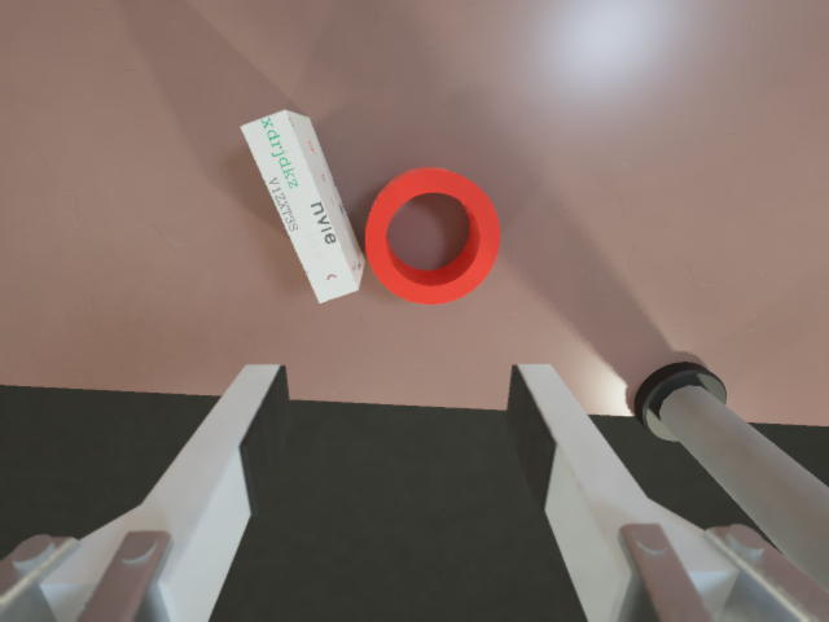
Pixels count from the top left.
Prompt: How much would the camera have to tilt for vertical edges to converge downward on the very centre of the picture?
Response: 21°

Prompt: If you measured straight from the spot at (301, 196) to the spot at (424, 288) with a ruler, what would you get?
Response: 0.123 meters

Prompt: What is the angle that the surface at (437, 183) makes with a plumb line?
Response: 90°

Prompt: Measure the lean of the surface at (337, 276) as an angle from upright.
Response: 90°

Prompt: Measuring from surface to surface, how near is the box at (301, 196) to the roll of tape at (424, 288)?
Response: 0.010 meters

